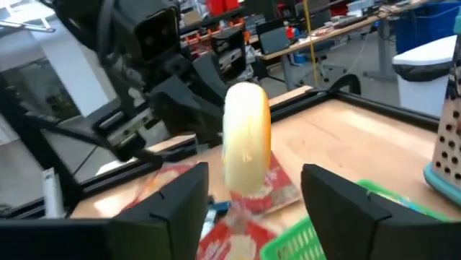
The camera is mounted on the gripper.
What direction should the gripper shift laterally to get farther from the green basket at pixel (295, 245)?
left
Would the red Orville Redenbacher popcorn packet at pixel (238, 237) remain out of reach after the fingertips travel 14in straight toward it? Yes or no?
no
